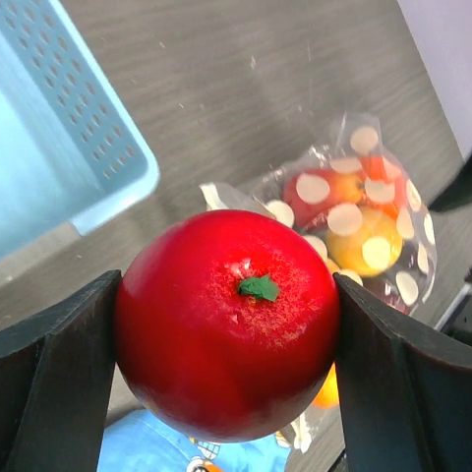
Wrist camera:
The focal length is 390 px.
**How much jaw opening does the glossy red fake fruit @ (229, 320) require (cm)? Number only.**
6.7

**How far away from the viewer does the glossy red fake fruit @ (229, 320) sit (cm)? Number only.**
10.1

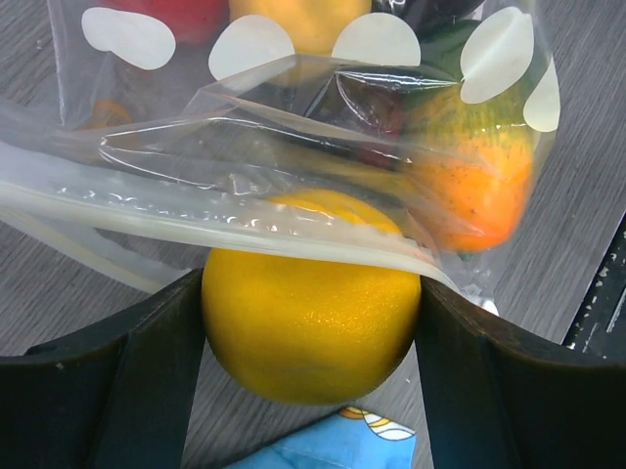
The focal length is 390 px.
**How much jaw opening does the yellow fruit @ (312, 331) require (cm)? Number only.**
4.2

**How far away from the viewer does the yellow fruit @ (312, 331) sit (cm)? Number only.**
10.7

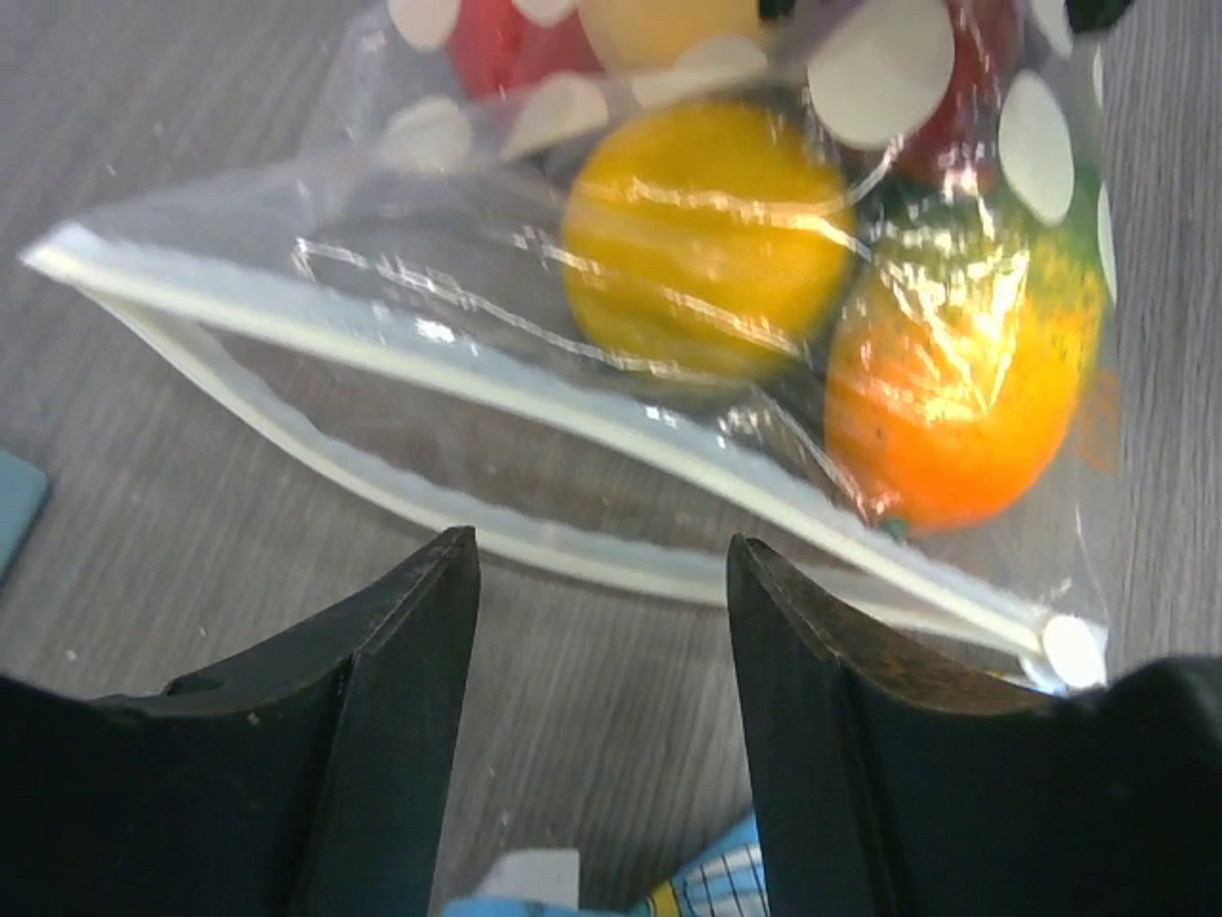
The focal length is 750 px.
**How far away from the viewer does the orange-green mango @ (959, 371) sit (cm)? Number only.**
15.0

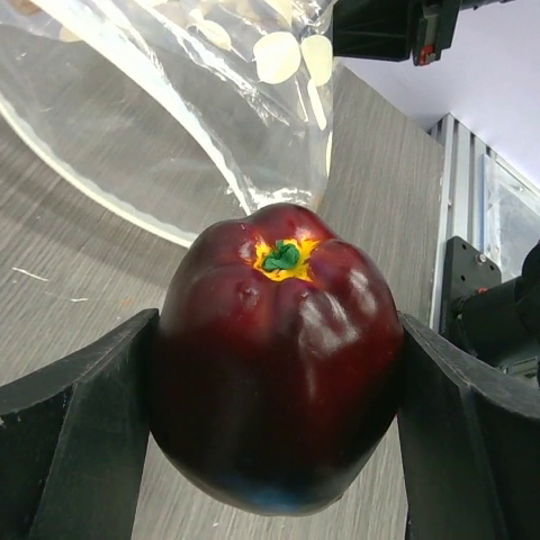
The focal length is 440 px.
**How far away from the viewer does the dark red fake pepper @ (279, 354) sit (cm)? Number only.**
9.5

